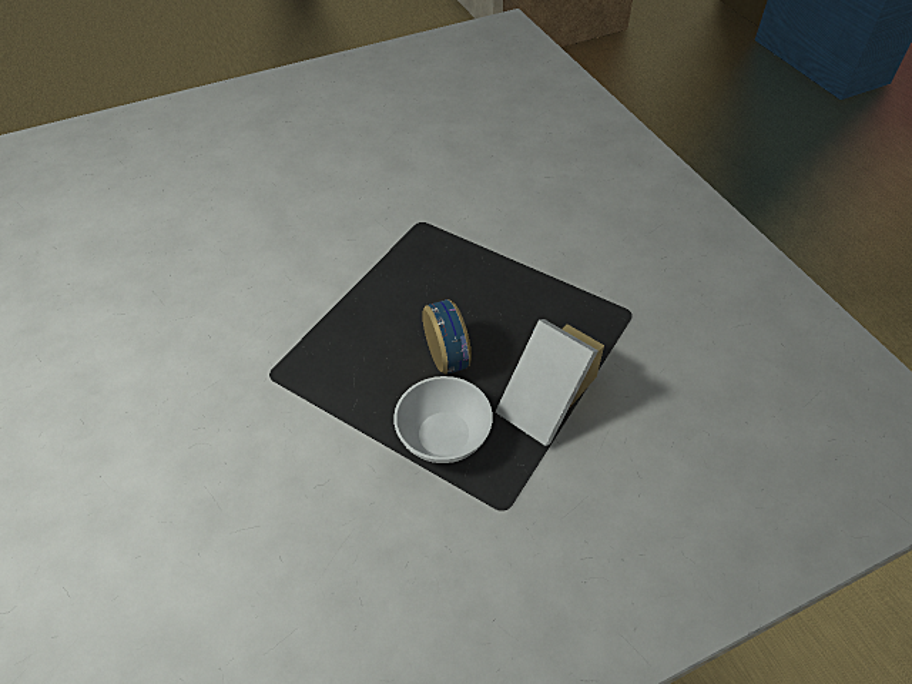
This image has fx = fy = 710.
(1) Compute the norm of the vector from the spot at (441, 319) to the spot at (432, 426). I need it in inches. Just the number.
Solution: 4.8
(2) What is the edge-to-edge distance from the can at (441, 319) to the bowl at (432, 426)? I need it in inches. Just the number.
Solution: 0.5
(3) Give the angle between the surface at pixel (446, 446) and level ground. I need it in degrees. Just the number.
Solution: 2
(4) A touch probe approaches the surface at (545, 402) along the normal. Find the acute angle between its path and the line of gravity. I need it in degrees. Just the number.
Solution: 52
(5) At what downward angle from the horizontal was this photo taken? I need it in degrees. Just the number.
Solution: 51
